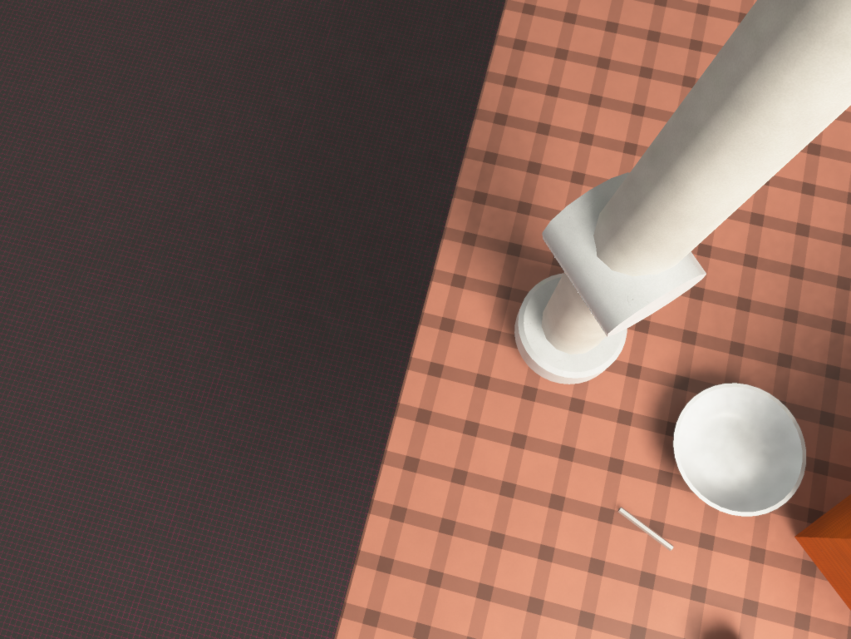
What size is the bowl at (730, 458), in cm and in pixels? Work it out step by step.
Physical size: about 9.9 cm
Endpoints: (696, 493), (784, 405)
Apparent size = sqrt((784 - 696)^2 + (493 - 405)^2) = 124 px
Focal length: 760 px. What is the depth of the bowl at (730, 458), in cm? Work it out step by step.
Distance = focal length * physical size / apparent size = 760 * 9.9 / 124 = 60.7 cm
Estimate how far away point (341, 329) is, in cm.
157.2
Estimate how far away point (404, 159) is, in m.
1.670
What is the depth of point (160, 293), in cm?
159.5
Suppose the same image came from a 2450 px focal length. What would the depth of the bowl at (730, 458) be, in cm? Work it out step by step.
Distance = focal length * physical size / apparent size = 2450 * 9.9 / 124 = 195.6 cm
